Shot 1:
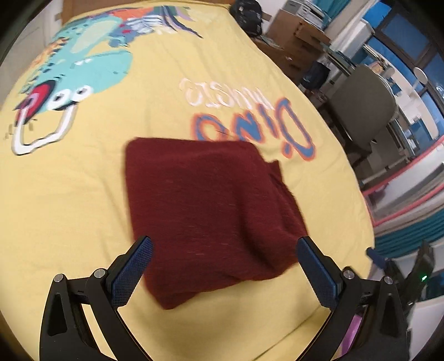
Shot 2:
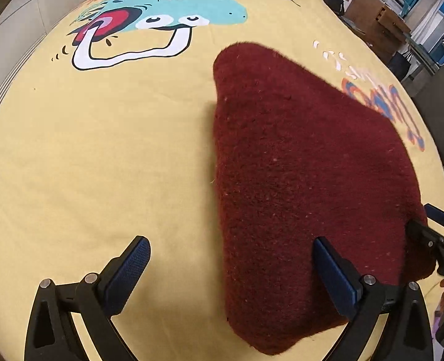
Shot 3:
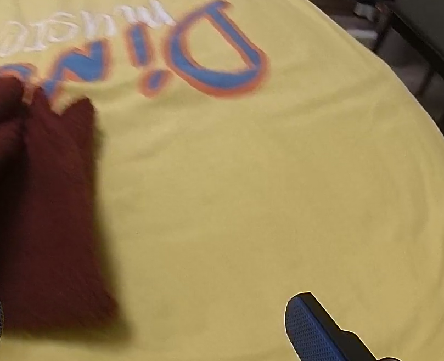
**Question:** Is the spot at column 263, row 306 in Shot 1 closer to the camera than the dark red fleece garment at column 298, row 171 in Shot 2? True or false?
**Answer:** False

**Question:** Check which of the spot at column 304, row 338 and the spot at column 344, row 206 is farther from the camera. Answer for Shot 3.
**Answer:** The spot at column 344, row 206

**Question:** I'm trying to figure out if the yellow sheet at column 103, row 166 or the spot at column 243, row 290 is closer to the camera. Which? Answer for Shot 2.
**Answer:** The spot at column 243, row 290

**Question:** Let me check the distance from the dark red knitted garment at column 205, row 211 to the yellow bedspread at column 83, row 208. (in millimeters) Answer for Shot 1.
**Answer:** 203 mm

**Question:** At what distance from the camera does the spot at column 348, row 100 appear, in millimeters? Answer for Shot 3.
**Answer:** 377 mm

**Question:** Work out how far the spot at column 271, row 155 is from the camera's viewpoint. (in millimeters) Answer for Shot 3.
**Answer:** 311 mm

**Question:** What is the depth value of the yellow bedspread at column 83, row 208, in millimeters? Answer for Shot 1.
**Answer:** 206 mm

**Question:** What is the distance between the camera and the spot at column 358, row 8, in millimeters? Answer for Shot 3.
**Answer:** 1659 mm

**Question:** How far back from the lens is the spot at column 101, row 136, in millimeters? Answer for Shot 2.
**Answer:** 175 mm

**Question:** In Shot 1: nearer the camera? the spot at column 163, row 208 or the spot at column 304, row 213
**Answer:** The spot at column 163, row 208

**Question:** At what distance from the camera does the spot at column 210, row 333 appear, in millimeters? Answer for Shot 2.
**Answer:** 126 mm

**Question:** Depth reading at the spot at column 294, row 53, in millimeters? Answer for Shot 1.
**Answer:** 1166 mm

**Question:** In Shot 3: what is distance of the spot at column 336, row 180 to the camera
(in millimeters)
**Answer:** 304 mm

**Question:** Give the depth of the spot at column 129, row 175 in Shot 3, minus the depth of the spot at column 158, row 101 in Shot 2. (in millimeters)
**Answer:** 84 mm

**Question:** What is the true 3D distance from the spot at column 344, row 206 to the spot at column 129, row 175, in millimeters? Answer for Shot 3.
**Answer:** 191 mm

